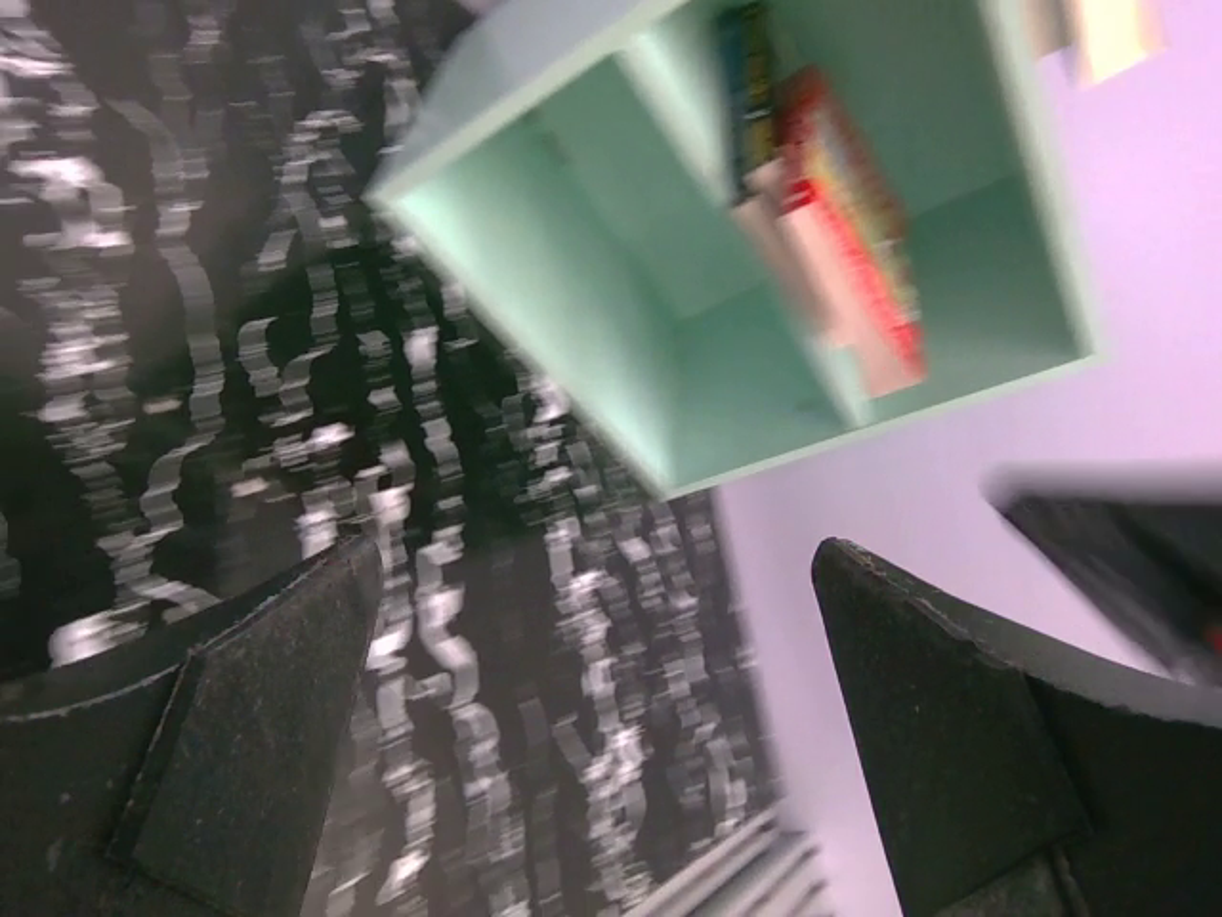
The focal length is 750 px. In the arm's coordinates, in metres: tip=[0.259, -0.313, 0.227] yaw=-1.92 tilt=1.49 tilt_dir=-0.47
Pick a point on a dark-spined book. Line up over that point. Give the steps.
Dark-spined book: at (749, 98)
Where the gripper would land: (96, 709)
Offset right in the picture ~ 0.153 m
Offset up in the picture ~ 0.370 m
Picture right, in the arm's axes = (cos(yaw), sin(yaw)) = (cos(-1.92), sin(-1.92)) = (-0.342, -0.940)
Picture up, in the arm's axes = (-sin(yaw), cos(yaw)) = (0.940, -0.342)
Move = offset right * picture right + offset up * picture up = 0.153 * (-0.342, -0.940) + 0.370 * (0.940, -0.342) = (0.295, -0.270) m
Target = tip + move = (0.259, -0.313) + (0.295, -0.270) = (0.554, -0.583) m
Distance to move = sqrt(0.295**2 + (-0.270)**2) = 0.400 m
Lined up already (within 0.02 m)? 0.400 >= 0.02, so no
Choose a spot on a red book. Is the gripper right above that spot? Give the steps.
Red book: at (850, 230)
Where the gripper would land: (96, 709)
Offset right in the picture ~ 0.189 m
Offset up in the picture ~ 0.264 m
Picture right, in the arm's axes = (cos(yaw), sin(yaw)) = (cos(-1.92), sin(-1.92)) = (-0.342, -0.940)
Picture up, in the arm's axes = (-sin(yaw), cos(yaw)) = (0.940, -0.342)
Move = offset right * picture right + offset up * picture up = 0.189 * (-0.342, -0.940) + 0.264 * (0.940, -0.342) = (0.184, -0.268) m
Target = tip + move = (0.259, -0.313) + (0.184, -0.268) = (0.443, -0.581) m
Distance to move = sqrt(0.184**2 + (-0.268)**2) = 0.325 m
Lined up (within 0.02 m)? 0.325 >= 0.02, so no
